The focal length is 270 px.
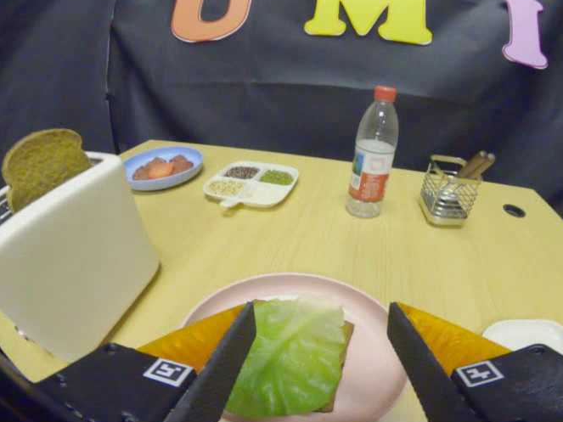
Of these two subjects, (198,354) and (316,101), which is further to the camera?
(316,101)

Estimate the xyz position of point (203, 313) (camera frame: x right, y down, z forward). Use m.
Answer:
(-0.080, 0.115, 0.243)

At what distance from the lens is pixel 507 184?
0.659 metres

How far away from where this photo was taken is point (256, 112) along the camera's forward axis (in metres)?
0.761

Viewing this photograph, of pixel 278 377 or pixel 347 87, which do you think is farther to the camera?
pixel 347 87

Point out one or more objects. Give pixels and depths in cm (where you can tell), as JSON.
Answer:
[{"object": "clear bottle", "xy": [373, 154]}, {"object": "bread", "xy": [342, 353], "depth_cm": 19.5}, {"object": "round pink plate", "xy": [368, 319], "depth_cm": 24.2}, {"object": "white toaster", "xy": [62, 259]}, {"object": "wire basket", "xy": [450, 197]}, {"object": "pale wood-grain table", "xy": [307, 242], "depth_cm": 38.3}]

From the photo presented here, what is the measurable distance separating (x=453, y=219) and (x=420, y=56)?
1.754 feet

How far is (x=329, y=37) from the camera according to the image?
600 mm

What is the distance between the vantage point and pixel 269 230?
0.409 meters

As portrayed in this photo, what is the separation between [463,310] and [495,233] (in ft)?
0.747

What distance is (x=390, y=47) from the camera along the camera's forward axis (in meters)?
0.572

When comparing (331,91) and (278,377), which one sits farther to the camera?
(331,91)

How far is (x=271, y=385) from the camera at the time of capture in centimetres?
16.7

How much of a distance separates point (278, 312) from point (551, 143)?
37.23 inches

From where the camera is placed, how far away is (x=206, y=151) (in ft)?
2.314

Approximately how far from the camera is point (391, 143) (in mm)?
366

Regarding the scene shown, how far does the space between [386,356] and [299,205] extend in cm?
32.0

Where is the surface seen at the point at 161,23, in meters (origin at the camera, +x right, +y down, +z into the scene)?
(-0.461, -0.700, 0.644)
